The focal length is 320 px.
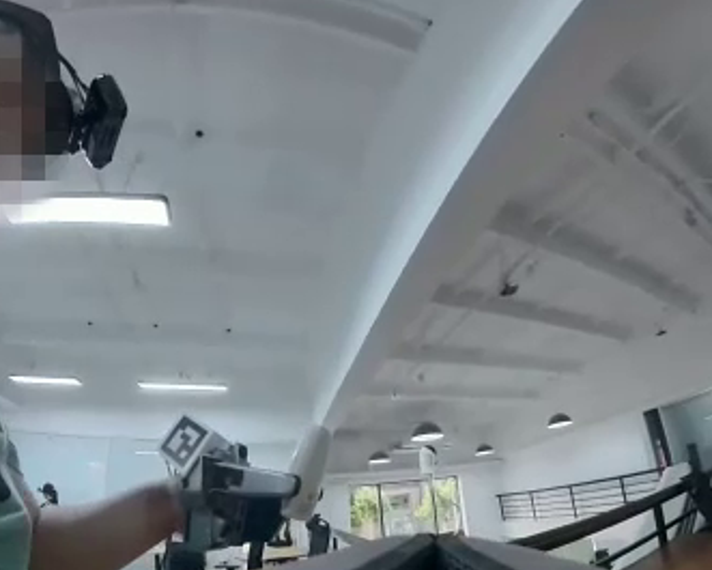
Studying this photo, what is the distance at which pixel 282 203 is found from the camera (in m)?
3.03

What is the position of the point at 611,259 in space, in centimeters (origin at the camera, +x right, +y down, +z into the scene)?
(303.4, -50.0, 327.5)

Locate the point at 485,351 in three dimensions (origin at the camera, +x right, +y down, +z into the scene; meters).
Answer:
(2.252, 1.114, 5.336)

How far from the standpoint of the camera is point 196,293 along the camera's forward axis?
408.4 cm

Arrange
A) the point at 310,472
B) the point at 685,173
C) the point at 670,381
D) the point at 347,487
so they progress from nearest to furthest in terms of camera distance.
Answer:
the point at 310,472, the point at 685,173, the point at 670,381, the point at 347,487

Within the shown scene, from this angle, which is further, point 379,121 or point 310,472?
point 379,121

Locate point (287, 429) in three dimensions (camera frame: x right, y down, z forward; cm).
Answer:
(-122.7, 230.7, 511.1)

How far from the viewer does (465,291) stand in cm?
401.3

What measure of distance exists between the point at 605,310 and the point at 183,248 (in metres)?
5.80

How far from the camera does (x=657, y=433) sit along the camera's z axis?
14.031 ft

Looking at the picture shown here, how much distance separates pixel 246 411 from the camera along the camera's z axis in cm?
521.6

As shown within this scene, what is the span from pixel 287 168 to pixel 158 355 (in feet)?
14.02

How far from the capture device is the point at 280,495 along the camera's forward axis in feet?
0.97

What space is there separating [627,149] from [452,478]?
777.2cm

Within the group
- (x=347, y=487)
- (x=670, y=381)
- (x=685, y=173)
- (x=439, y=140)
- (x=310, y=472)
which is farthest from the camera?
(x=347, y=487)

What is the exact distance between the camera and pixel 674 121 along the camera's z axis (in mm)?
1740

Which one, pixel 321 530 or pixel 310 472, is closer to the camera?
pixel 310 472

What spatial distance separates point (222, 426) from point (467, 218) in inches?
208.11

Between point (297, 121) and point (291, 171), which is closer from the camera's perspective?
point (297, 121)

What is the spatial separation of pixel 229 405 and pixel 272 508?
5598mm

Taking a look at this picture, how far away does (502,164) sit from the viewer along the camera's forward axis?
3.091 feet

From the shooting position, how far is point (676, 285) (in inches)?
135.32

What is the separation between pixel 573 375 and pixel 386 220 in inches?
265.45
